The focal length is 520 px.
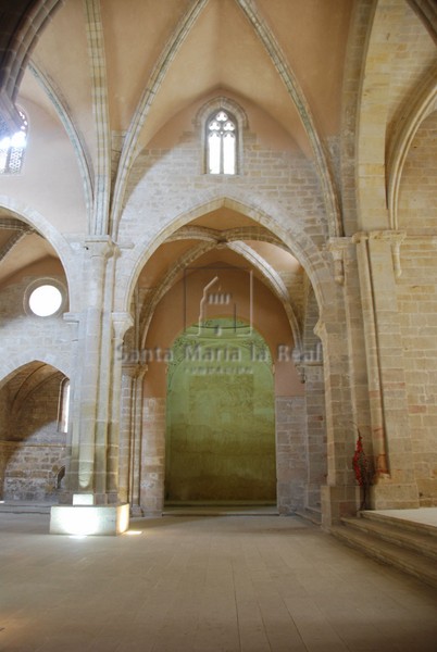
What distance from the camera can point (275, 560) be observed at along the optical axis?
20.5ft

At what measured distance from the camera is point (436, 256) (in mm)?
10828

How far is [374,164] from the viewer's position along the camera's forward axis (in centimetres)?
1072

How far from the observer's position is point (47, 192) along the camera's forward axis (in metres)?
11.7

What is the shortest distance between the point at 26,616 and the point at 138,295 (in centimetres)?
1310

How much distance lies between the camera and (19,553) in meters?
6.71

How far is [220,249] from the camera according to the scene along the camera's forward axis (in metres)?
16.4

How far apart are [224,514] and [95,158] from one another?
389 inches

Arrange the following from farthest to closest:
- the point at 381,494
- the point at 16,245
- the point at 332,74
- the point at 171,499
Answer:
1. the point at 171,499
2. the point at 16,245
3. the point at 332,74
4. the point at 381,494

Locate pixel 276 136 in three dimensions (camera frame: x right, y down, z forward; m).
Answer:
(1.35, -4.39, 12.02)

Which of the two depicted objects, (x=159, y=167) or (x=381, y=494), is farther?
(x=159, y=167)

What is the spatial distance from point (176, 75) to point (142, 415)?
965cm

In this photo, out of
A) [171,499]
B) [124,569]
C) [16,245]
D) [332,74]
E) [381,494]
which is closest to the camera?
[124,569]

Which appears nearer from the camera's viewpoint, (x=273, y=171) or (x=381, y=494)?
(x=381, y=494)

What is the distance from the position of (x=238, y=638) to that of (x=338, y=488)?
682cm

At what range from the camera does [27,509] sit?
1561 centimetres

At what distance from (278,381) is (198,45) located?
978 centimetres

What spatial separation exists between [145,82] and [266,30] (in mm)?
2647

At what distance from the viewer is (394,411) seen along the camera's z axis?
9359mm

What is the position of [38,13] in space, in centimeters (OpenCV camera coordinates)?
(-183, -318, 529)

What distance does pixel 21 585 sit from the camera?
4.73 m

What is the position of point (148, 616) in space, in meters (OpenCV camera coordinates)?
(-0.50, 2.07, 3.71)
